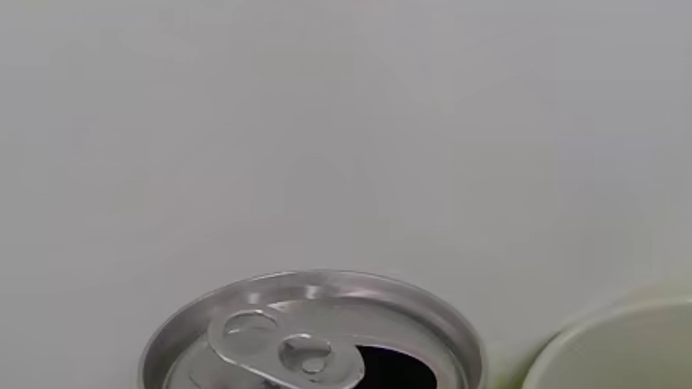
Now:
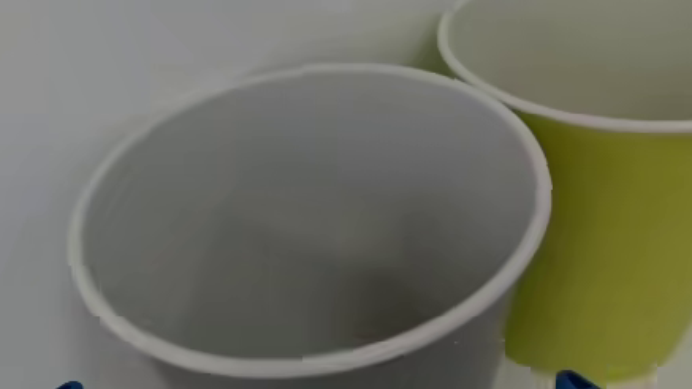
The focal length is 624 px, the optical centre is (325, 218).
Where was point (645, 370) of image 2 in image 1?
out of view
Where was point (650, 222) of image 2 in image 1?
out of view
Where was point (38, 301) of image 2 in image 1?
out of view
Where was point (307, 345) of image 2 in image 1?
out of view
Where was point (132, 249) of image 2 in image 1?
out of view
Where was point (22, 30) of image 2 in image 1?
out of view
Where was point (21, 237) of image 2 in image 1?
out of view
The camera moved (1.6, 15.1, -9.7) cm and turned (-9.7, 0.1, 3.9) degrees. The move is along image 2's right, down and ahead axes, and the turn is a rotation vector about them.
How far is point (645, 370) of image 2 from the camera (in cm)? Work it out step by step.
In image 1: out of view, so can't triangulate
Estimated depth ≈ 42.9 cm
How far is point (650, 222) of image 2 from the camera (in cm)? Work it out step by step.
In image 1: out of view, so can't triangulate
Estimated depth ≈ 32.1 cm
